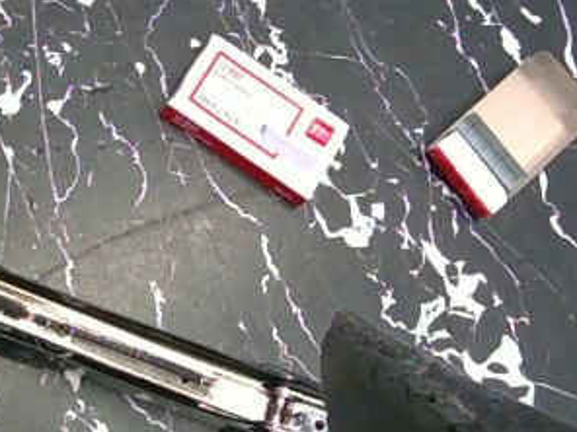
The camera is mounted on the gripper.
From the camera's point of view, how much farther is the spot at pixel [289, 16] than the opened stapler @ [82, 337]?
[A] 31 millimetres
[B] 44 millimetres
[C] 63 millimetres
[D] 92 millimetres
D
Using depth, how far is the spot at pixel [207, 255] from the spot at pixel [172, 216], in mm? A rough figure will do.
21 millimetres
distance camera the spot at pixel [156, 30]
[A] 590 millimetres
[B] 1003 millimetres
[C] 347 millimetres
C
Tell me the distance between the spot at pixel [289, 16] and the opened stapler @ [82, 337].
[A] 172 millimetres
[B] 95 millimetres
A
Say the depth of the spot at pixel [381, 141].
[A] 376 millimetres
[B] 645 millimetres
A
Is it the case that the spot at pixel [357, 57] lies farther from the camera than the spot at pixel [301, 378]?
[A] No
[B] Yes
B
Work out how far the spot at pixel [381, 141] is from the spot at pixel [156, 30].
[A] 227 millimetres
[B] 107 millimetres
B
